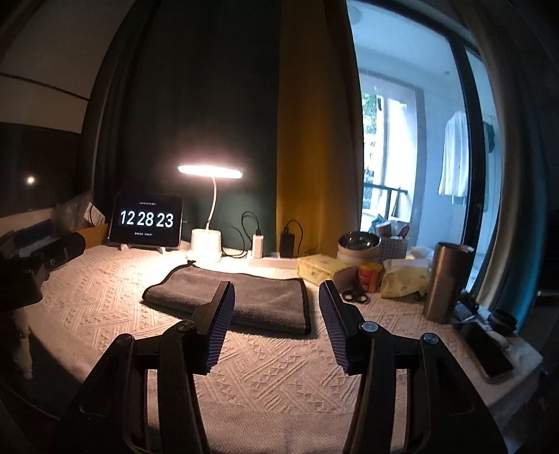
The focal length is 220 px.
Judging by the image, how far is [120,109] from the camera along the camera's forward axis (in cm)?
55.1

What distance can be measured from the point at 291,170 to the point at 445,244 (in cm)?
47.0

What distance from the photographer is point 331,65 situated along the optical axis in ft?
1.65

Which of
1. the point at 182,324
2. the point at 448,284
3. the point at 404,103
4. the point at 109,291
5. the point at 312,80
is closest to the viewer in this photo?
the point at 182,324

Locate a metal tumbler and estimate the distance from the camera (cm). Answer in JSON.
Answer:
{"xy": [443, 282], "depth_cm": 30.0}

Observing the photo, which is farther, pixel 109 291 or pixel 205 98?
pixel 205 98

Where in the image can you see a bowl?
(357, 245)

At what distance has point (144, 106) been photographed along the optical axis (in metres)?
0.58

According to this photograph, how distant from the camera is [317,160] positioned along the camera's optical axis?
1.946 ft

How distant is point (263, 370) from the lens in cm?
22.4

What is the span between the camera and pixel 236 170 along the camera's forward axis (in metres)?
0.49

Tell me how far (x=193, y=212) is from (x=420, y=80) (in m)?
2.75

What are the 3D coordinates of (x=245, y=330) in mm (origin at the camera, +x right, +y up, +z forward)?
(-49, -158, 304)

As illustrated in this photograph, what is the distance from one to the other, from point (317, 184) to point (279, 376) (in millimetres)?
511

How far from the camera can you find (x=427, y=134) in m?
1.80

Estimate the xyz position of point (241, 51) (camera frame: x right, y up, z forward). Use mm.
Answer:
(-122, 598, 536)

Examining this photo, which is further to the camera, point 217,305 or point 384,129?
point 384,129

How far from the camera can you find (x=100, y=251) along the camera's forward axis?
0.48 meters

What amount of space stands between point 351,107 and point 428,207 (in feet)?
6.63
